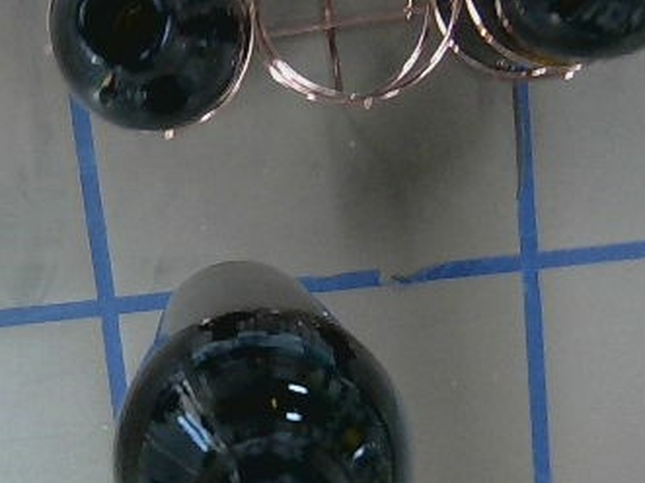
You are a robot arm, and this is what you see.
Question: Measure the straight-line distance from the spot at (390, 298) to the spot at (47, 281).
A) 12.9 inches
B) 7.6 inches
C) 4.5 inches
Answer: B

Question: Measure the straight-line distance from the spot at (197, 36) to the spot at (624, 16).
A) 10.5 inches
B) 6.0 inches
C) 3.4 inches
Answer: B

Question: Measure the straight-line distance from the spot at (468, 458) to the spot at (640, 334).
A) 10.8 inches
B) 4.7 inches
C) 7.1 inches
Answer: B

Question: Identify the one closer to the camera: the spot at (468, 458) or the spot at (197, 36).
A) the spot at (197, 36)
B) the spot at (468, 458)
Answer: A

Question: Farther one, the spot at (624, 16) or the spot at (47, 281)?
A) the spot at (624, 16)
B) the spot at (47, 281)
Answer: B

